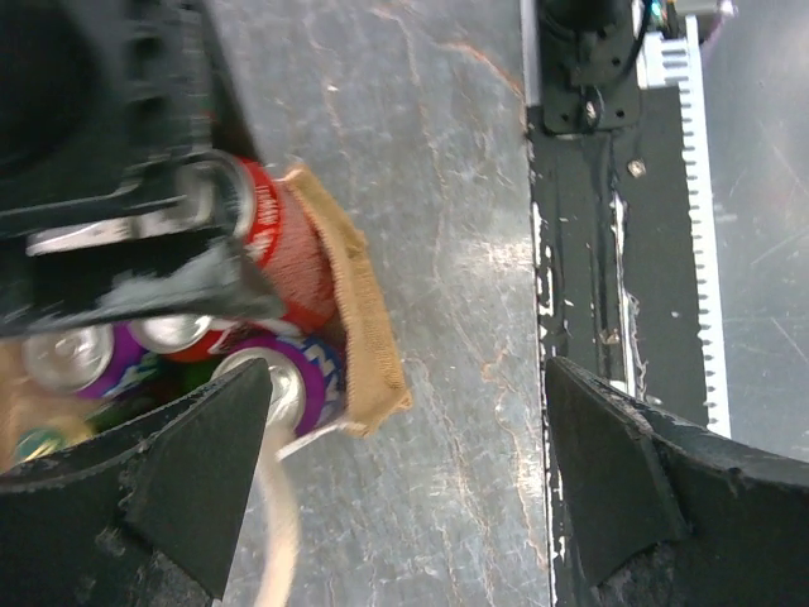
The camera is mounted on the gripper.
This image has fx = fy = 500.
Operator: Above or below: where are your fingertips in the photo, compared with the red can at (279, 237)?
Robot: below
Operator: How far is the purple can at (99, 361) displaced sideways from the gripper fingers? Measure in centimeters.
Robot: left: 17.6
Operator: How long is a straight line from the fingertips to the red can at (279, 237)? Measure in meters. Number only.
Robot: 0.091
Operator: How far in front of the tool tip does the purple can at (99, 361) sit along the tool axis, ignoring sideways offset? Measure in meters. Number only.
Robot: 0.074
